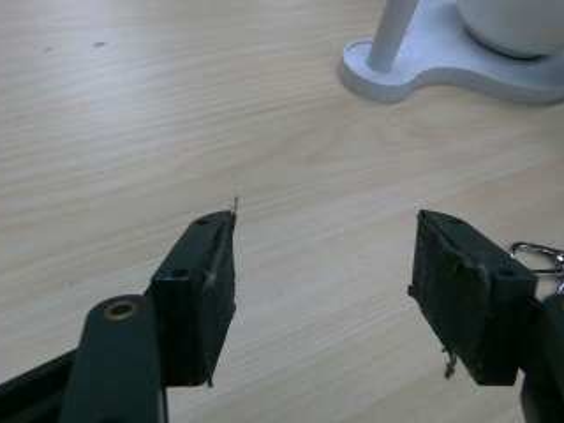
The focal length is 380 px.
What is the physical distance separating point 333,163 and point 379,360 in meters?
0.120

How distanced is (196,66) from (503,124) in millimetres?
236

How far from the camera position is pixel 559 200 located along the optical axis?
25.0cm

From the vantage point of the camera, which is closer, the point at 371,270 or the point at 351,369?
the point at 351,369

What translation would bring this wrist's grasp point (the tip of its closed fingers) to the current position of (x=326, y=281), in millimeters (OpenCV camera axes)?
(10, 28, 80)

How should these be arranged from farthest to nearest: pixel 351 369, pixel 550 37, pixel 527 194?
1. pixel 550 37
2. pixel 527 194
3. pixel 351 369

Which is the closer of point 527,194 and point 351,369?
point 351,369

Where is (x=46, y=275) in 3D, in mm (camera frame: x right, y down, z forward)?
(-106, 29, 175)

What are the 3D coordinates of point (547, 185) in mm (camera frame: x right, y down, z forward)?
(183, -18, 256)

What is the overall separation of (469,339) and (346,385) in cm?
10.3

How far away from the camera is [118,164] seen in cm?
21.6

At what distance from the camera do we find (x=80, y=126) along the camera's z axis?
229 mm

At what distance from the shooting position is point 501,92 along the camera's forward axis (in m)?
0.301

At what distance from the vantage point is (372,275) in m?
0.198

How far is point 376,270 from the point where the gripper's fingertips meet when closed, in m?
0.097

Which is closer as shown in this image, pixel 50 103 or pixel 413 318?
pixel 413 318

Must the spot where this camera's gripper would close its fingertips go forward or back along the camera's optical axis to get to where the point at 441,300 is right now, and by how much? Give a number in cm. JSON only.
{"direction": "back", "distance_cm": 2.6}

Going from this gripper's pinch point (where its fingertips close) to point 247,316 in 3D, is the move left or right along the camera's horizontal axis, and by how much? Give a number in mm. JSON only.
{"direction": "left", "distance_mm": 29}

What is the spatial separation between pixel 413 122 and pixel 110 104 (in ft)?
0.674

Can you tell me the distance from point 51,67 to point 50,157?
8.1 cm

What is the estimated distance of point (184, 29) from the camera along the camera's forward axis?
0.991 ft

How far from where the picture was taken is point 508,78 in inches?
11.86

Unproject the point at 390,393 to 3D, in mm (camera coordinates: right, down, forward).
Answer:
(48, 80, 165)

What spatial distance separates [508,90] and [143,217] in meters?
0.290

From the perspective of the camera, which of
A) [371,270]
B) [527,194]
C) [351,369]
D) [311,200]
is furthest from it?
[527,194]

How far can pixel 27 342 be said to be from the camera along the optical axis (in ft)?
0.518

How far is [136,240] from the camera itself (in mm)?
191
